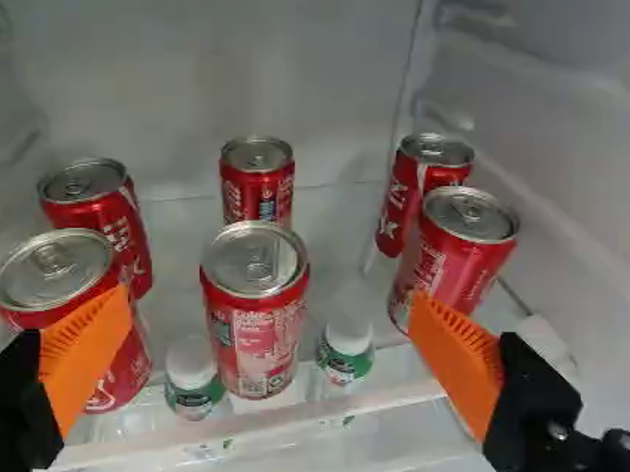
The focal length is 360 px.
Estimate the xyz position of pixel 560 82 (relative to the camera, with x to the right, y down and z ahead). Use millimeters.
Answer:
(158, -100, 244)

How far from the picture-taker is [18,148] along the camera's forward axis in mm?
258

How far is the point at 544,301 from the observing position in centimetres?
28.6

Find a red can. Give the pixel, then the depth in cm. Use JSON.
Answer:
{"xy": [256, 316], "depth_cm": 16.9}

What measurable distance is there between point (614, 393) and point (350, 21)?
1.162ft

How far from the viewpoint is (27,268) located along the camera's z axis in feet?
0.519

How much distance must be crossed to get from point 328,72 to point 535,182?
0.214 meters

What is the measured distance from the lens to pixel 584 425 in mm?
271

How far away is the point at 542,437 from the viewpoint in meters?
0.113

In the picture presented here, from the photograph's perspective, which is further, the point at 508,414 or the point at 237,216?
the point at 237,216

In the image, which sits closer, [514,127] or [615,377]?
[615,377]

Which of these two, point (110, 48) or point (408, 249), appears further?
point (110, 48)

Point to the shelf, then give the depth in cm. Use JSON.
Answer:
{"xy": [379, 402], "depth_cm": 23.8}

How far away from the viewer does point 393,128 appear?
42.0 cm

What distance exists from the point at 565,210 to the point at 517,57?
0.116 m

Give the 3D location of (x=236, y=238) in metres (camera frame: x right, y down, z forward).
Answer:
(-0.042, 0.002, 0.185)

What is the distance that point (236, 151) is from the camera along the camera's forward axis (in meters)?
0.256

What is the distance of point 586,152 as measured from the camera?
23.8cm

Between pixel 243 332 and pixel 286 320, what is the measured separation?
2.2cm
